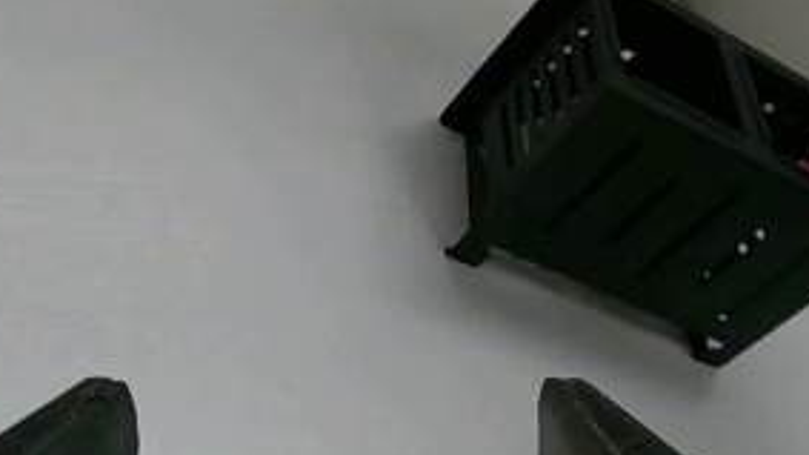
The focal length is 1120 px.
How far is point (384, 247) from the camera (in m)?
0.543
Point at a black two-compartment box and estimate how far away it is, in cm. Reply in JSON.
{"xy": [650, 161], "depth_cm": 51.3}
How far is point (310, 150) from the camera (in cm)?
55.6
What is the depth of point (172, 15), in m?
0.559
